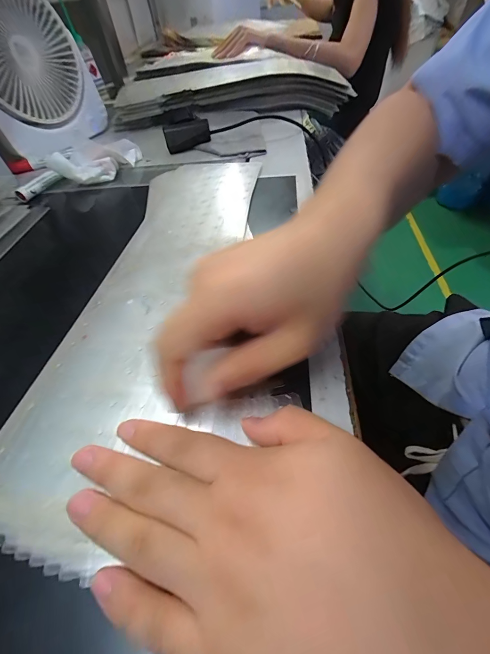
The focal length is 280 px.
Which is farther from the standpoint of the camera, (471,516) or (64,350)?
(471,516)

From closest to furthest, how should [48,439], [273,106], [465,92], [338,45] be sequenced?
[48,439] → [465,92] → [273,106] → [338,45]

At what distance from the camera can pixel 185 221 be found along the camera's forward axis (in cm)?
30.0

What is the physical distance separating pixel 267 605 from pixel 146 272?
23.3 centimetres

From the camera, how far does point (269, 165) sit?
1.248 ft

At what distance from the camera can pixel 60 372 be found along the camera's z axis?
0.646 feet

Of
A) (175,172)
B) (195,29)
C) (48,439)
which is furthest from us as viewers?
(195,29)

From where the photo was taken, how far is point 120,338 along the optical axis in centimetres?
21.2

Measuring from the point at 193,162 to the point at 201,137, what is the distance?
65 mm

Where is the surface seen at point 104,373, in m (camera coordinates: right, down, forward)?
(-0.096, 0.031, 0.193)

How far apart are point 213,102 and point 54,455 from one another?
59.3cm

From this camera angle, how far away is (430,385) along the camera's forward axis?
0.355 m

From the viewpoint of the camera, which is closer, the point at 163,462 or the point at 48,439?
the point at 163,462

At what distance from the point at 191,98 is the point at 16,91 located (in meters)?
0.262

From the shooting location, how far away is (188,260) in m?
0.254

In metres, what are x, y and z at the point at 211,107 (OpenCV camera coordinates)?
(-0.062, -0.396, 0.512)

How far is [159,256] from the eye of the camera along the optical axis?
266 mm

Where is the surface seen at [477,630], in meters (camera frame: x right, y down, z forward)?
(0.060, 0.078, 0.073)

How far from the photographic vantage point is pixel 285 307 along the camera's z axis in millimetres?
131

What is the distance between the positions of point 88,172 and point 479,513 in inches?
23.34

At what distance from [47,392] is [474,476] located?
368 mm

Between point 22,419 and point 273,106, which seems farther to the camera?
point 273,106

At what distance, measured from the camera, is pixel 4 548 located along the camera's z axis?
5.33 inches
